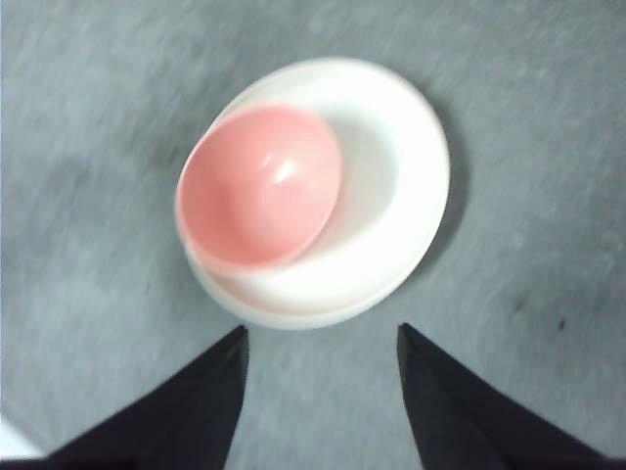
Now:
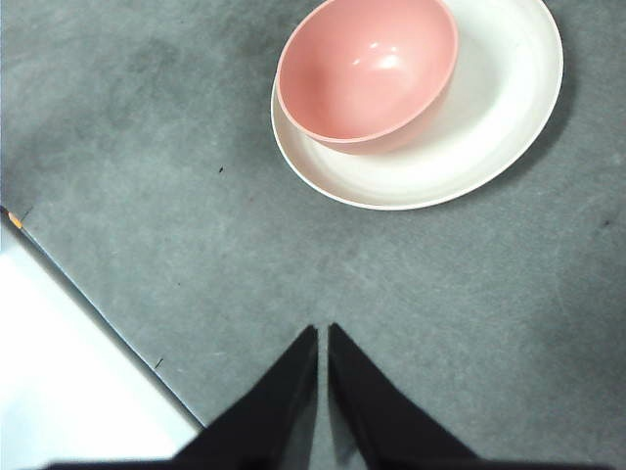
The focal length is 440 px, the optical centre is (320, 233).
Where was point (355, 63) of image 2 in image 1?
[255, 172]
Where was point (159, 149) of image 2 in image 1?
[85, 273]
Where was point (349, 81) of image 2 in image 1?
[253, 190]
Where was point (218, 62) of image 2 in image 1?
[130, 176]
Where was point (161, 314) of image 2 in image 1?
hidden
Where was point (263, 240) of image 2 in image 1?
hidden
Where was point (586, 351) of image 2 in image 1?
hidden
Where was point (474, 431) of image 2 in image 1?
out of view
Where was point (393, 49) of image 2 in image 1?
[288, 156]
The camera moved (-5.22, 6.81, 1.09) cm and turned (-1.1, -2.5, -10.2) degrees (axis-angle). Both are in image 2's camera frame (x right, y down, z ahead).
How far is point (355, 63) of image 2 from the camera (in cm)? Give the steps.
Match in image 1: (255, 172)
Lens distortion: small
Corrected for the turn = (255, 172) rotated by (1.1, 2.5, 10.2) degrees = (287, 155)
Parallax in y = 155 − 63 = 92 px
Pixels from centre = 155 − 233 = -78 px
Depth = (focal length × move down − pixels from centre × move ahead) / parallax = (440 × 6.81 − (-78) × 1.09) / 92 = (2996.4 − (-85.02)) / 92 = 3081.42 / 92 = 33.5 cm
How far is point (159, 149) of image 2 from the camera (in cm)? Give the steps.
Match in image 1: (85, 273)
Lens distortion: small
Corrected for the turn = (85, 273) rotated by (1.1, 2.5, 10.2) degrees = (107, 224)
Parallax in y = 224 − 149 = 75 px
Pixels from centre = 224 − 233 = -9 px
Depth = (focal length × move down − pixels from centre × move ahead) / parallax = (440 × 6.81 − (-9) × 1.09) / 75 = (2996.4 − (-9.81)) / 75 = 3006.21 / 75 = 40.1 cm
